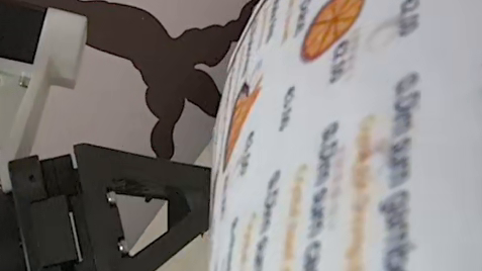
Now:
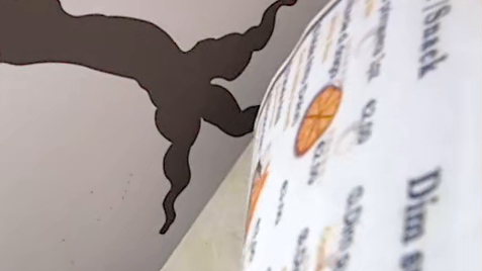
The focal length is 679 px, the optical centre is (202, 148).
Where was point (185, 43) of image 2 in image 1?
[174, 31]
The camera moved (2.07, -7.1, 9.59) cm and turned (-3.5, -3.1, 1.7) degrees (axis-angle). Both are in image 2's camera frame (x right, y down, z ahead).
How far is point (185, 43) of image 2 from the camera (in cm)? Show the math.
Match in image 1: (174, 31)
Lens distortion: small, but non-square pixels can throw off triangulation
Estimated depth: about 61.7 cm
